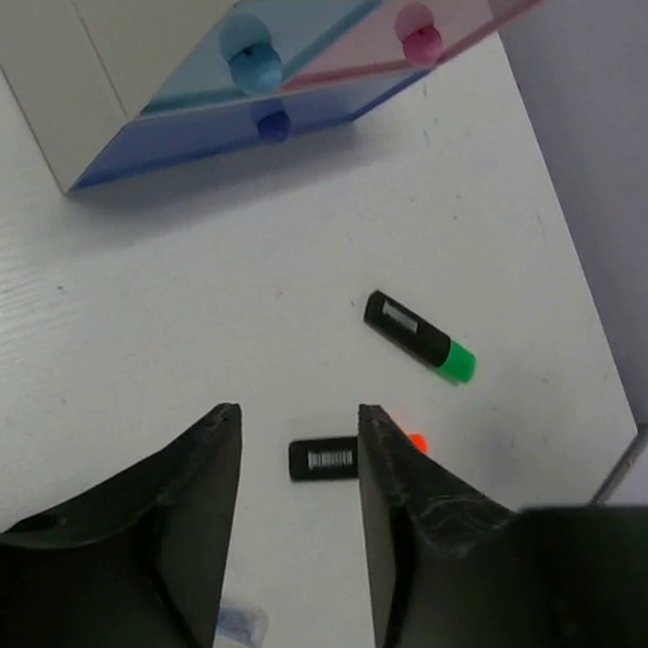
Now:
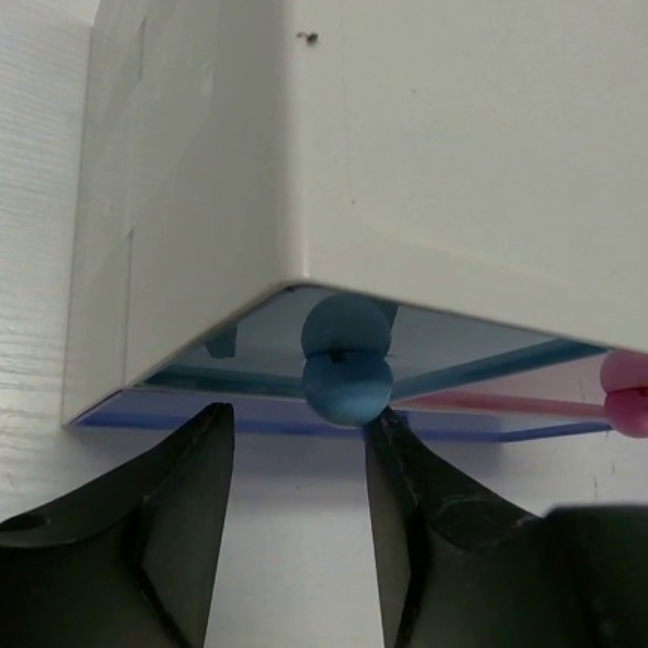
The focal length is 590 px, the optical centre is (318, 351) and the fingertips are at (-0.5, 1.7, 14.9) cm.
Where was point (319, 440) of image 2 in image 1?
[224, 157]
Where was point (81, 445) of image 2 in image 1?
[80, 210]
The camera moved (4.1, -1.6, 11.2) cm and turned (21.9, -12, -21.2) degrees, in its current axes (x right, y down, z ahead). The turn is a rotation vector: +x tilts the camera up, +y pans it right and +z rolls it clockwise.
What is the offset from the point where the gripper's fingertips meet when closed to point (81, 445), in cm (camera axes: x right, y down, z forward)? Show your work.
Match in image 1: (80, 210)
Lens distortion: small
Without the rotation = (80, 210) rotated by (-21.9, 12, 21.2) degrees = (239, 388)
Parallax in x = 239 - 81 = 158 px
Pixels from centre = 239 - 318 = -79 px
Depth = (focal length * move right - pixels from centre * move ahead) / parallax = (590 * 4.1 - (-79) * 11.2) / 158 = (2419 - (-884.8)) / 158 = 3303.8 / 158 = 20.9 cm
Right of the camera = (x - centre x) * depth / focal length = (81 - 318) * 20.9 / 590 = -8.4 cm
Down from the camera = (y - centre y) * depth / focal length = (445 - 351) * 20.9 / 590 = 3.3 cm
From the fingertips = (right, down, depth) - fingertips = (-8.4, 3.3, 20.9) - (-0.5, 1.7, 14.9) = (-7.9, 1.6, 6.0) cm
Between the fingers? no
